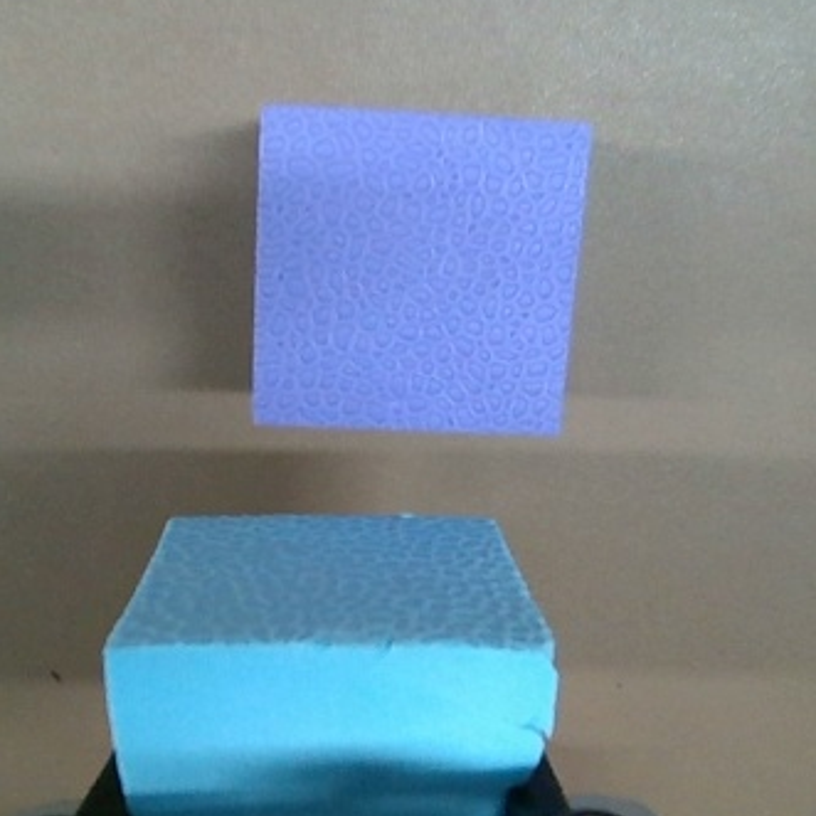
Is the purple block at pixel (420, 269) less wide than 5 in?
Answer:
Yes.
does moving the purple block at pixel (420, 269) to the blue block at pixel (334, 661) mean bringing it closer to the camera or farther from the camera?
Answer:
closer
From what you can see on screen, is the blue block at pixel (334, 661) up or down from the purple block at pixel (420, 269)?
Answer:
down
